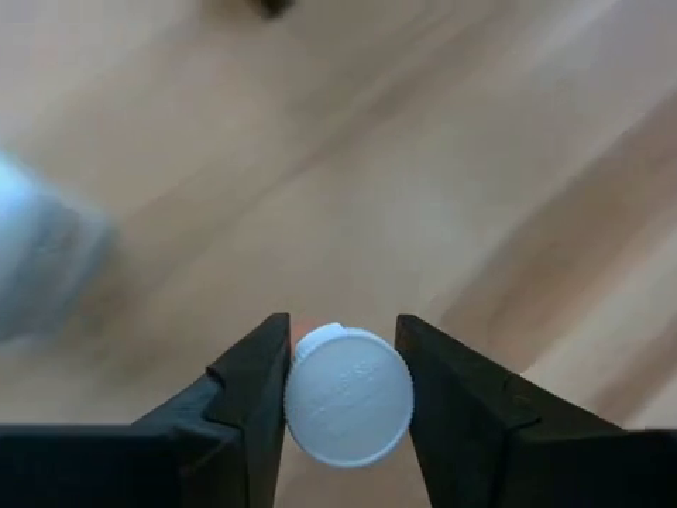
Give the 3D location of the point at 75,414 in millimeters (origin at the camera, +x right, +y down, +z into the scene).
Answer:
(-81, 49, 134)

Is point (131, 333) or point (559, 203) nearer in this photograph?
point (131, 333)

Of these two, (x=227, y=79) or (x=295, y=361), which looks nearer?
(x=295, y=361)

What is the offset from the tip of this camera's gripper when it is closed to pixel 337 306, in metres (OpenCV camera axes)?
(-0.003, -0.001, 0.050)

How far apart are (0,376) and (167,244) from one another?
63mm

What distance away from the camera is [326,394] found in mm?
85

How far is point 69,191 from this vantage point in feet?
0.457

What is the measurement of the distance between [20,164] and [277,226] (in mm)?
83

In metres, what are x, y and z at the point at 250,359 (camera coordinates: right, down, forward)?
(-0.015, 0.018, 0.078)

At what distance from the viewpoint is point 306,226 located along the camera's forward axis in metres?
0.159

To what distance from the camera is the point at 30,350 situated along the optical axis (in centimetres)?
13.3

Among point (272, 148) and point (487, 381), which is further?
point (272, 148)

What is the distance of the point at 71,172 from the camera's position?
14.0 cm

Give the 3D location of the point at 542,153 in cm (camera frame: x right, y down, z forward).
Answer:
(8.1, -4.0, 18.7)

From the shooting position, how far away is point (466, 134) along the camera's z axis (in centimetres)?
17.9

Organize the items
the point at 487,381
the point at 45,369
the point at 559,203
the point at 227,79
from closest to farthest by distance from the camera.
the point at 487,381, the point at 45,369, the point at 227,79, the point at 559,203

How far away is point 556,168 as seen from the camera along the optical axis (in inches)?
7.42

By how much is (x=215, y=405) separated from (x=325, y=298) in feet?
0.321

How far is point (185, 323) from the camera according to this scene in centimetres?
14.6

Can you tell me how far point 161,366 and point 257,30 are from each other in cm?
12.1

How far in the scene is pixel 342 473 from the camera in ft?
0.507

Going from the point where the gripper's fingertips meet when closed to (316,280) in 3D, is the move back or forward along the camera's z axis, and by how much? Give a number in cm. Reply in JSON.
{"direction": "forward", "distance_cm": 4.9}

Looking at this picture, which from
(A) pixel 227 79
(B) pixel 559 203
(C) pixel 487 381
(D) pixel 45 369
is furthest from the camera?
(B) pixel 559 203

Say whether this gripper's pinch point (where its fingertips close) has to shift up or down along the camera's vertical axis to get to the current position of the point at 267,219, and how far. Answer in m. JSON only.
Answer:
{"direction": "up", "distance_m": 0.032}

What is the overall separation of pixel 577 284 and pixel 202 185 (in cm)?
14.9

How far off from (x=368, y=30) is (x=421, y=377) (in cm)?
13.6

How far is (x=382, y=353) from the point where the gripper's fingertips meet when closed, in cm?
2.3
